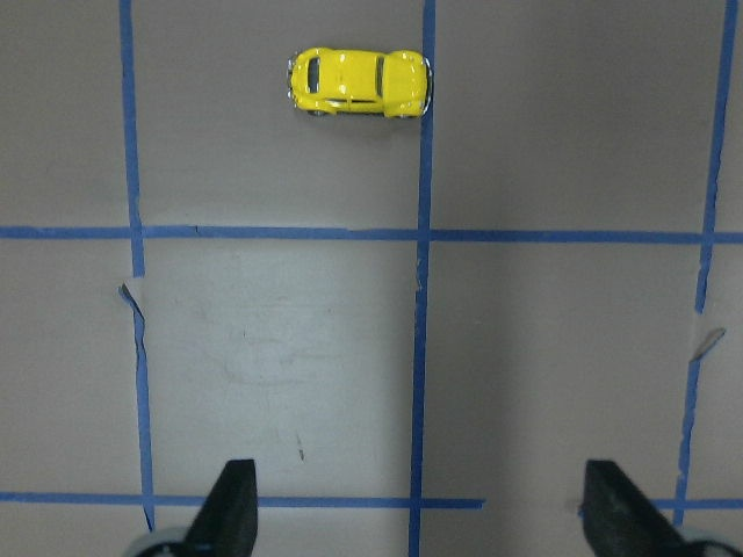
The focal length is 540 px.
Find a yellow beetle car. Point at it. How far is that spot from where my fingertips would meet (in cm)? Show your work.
Where the fingertips would meet: at (416, 473), depth ~ 16.0 cm
Yellow beetle car: at (331, 81), depth ~ 40.4 cm
Ahead = object depth - fingertip depth = 40.4 - 16.0 = 24.4 cm
Right of the fingertips ~ -4.5 cm
Down from the fingertips ~ -20.7 cm
Distance = sqrt(ahead**2 + right**2 + down**2) = sqrt(24.4**2 + (-4.5)**2 + (-20.7)**2) = 32.3 cm
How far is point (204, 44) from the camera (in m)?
0.431
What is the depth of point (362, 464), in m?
0.484
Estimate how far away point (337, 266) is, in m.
0.458
